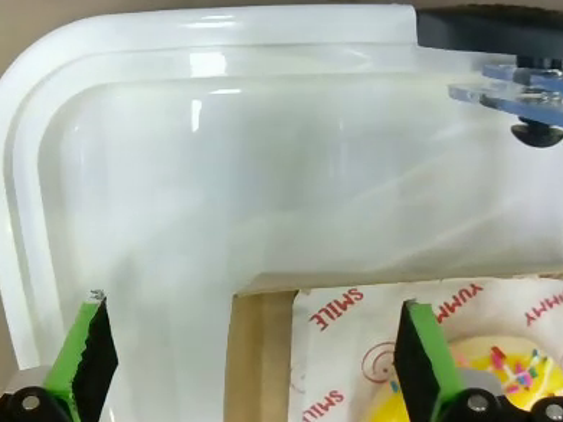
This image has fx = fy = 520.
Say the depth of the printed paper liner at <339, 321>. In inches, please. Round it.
7 in
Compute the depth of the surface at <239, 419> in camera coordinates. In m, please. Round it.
0.18 m
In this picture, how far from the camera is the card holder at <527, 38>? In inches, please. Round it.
4 in
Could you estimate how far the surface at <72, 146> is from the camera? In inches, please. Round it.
6 in
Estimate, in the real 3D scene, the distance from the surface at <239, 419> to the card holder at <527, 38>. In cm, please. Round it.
16 cm
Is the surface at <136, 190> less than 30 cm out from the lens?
yes
